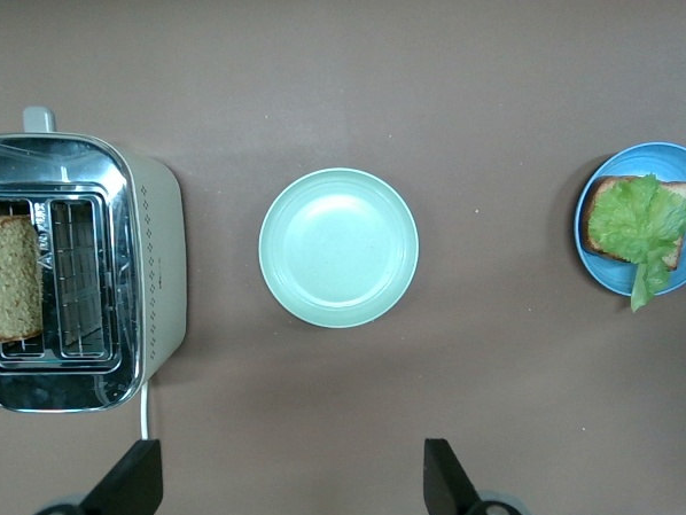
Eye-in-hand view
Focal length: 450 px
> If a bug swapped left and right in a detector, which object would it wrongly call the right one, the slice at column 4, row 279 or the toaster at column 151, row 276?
The slice
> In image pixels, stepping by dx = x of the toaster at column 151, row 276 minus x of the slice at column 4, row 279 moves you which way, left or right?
Right
